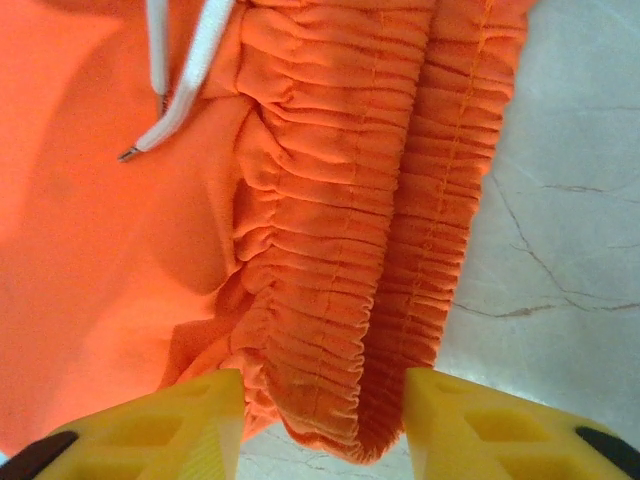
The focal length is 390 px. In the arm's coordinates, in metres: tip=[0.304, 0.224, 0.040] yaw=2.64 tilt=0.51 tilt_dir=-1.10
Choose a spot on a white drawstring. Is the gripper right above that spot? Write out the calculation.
White drawstring: pixel (180, 90)
Spot straight below the gripper: (321, 389)
Offset right in the picture ≈ -0.042 m
Offset up in the picture ≈ 0.073 m
Picture right, in the arm's axes = (cos(yaw), sin(yaw)) = (cos(2.64), sin(2.64)) = (-0.877, 0.481)
Picture up, in the arm's axes = (-sin(yaw), cos(yaw)) = (-0.481, -0.877)
Move = offset right × picture right + offset up × picture up = -0.042 × (-0.877, 0.481) + 0.073 × (-0.481, -0.877) = (0.002, -0.084) m
Goal = tip + move = (0.304, 0.224) + (0.002, -0.084) = (0.306, 0.140) m
Length of the move = √(0.002² + (-0.084)²) = 0.084 m
Lined up (within 0.02 m)? 0.084 ≥ 0.02, so no
